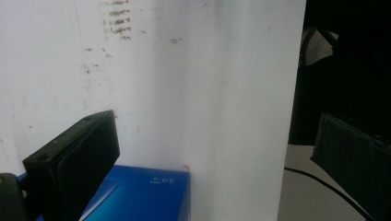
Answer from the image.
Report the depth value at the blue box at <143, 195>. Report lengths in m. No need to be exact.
0.26 m
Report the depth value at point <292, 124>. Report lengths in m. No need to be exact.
0.41 m
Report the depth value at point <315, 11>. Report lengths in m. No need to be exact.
0.38 m
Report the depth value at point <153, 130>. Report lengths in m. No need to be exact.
0.30 m
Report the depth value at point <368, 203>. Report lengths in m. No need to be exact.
0.07 m
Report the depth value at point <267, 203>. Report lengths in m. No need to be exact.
0.31 m
